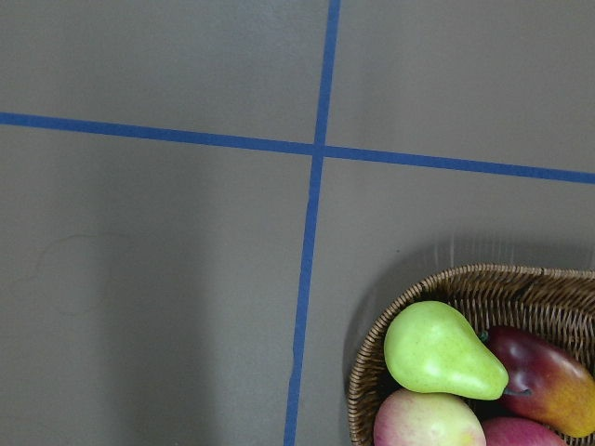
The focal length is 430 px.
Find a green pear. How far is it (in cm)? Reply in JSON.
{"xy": [434, 352], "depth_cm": 31.1}
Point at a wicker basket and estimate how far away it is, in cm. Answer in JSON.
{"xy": [542, 301], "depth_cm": 37.9}
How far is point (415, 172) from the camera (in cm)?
38.5
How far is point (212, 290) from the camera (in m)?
0.374
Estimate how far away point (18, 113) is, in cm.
35.7
